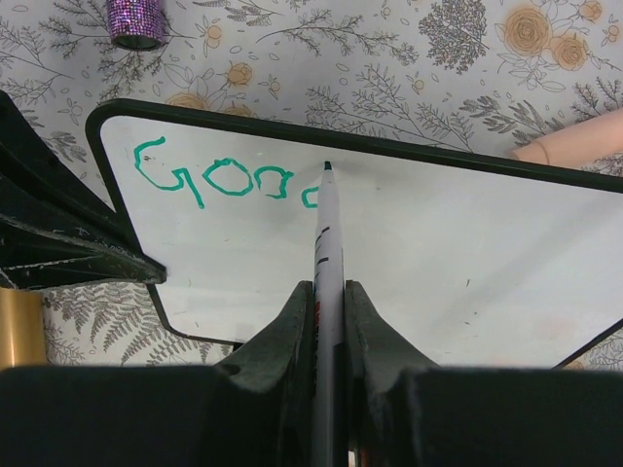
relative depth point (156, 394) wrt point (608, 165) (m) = -0.311
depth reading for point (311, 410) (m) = 0.097
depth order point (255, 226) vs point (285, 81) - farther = point (285, 81)
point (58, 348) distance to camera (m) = 0.350
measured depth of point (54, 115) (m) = 0.343
